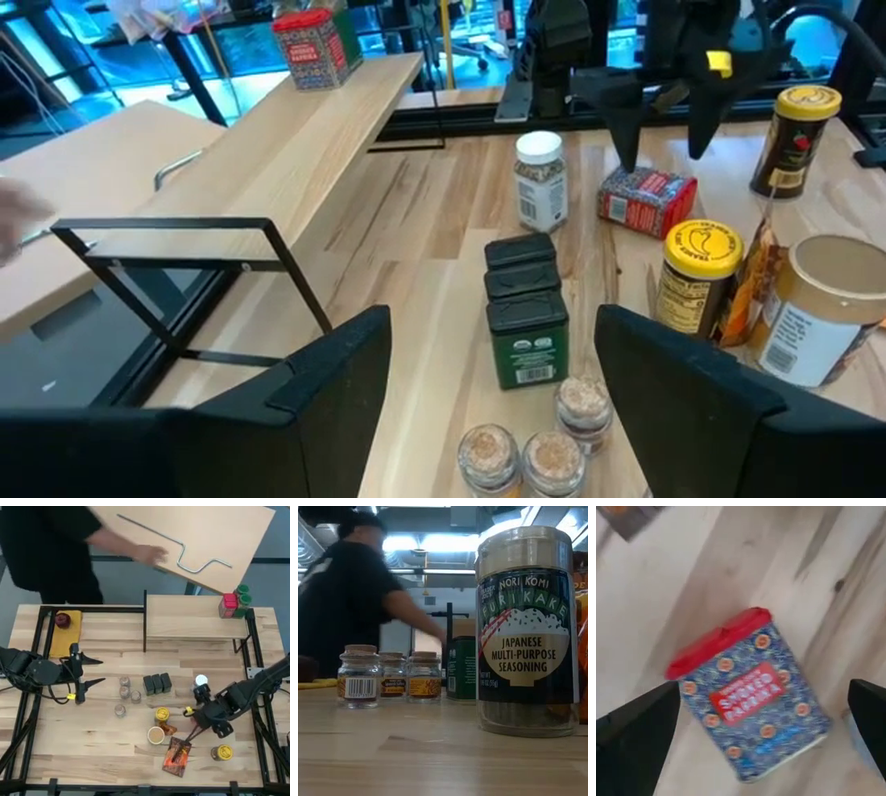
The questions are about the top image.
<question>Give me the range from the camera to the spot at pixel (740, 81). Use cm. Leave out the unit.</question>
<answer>34.2</answer>
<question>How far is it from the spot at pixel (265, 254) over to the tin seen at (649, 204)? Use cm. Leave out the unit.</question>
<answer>36.4</answer>
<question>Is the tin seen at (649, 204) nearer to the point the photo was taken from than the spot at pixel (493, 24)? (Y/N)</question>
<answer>Y</answer>
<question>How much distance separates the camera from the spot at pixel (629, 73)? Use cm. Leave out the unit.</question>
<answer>36.9</answer>
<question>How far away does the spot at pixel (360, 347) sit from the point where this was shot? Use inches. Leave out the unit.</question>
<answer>3.2</answer>
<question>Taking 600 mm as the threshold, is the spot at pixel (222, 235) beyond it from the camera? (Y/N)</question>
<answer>N</answer>
